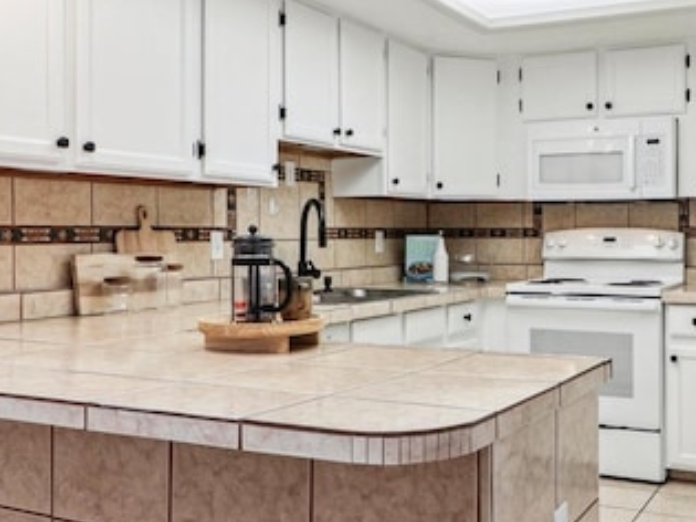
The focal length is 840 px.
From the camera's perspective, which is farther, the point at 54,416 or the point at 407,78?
the point at 407,78

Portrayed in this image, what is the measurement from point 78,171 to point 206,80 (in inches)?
25.0

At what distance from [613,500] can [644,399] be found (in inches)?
19.7

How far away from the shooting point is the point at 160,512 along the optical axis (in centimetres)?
166

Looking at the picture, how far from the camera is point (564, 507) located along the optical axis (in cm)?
159

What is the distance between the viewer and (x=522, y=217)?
4810 millimetres

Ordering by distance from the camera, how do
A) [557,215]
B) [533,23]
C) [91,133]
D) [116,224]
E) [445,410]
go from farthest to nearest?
[557,215] > [533,23] > [116,224] > [91,133] > [445,410]

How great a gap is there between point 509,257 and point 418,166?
888mm

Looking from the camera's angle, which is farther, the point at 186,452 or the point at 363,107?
the point at 363,107

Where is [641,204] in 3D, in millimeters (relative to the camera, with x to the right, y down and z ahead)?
(1591, -304, 4417)

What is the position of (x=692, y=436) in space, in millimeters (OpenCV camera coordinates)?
(1575, 803, 3745)

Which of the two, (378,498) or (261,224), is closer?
(378,498)

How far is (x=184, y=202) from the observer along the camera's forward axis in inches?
130

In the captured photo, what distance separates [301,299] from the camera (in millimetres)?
1940

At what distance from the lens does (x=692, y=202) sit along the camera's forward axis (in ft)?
14.0

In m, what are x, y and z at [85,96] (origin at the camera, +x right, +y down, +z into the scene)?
(-0.75, -0.48, 2.52)

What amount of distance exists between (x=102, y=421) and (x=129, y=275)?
1.66 meters

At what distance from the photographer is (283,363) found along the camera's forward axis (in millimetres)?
1740

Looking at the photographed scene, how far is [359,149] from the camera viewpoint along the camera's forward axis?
388 centimetres

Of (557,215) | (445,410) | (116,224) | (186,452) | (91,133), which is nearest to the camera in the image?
(445,410)

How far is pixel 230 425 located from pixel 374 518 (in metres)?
0.34

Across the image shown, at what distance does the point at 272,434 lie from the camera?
1197mm

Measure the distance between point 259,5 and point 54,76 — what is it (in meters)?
1.01
